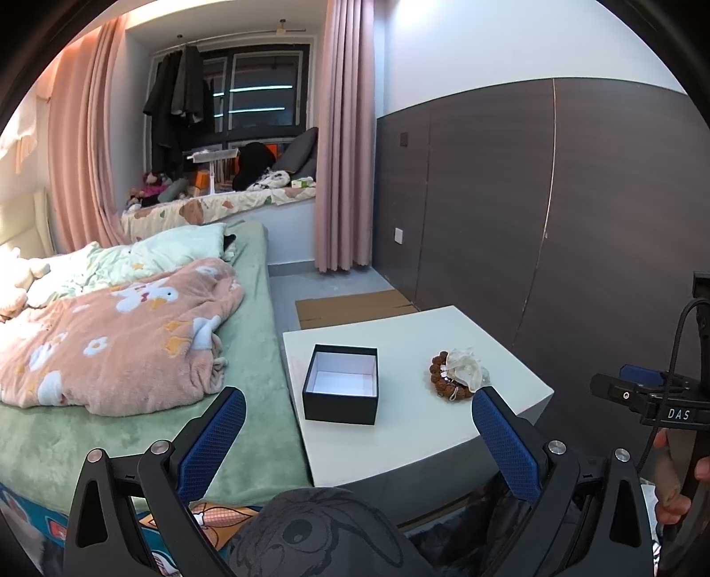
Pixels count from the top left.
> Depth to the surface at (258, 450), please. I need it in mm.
323
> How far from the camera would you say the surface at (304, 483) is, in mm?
286
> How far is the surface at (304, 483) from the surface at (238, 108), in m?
3.02
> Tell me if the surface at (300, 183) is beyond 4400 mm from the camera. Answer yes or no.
No
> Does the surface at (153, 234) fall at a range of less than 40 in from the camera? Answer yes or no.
No
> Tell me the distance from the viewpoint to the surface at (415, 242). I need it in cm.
151
